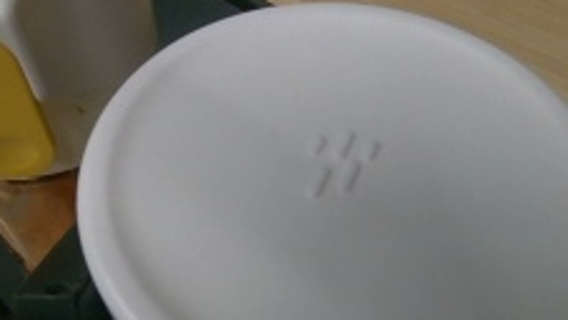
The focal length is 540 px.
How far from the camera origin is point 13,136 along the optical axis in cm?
9.5

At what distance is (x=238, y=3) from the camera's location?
0.30 m

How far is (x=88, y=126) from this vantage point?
10.7 cm

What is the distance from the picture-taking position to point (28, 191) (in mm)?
120

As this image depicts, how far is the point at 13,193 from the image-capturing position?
120 mm

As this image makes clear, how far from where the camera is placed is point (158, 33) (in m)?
0.28
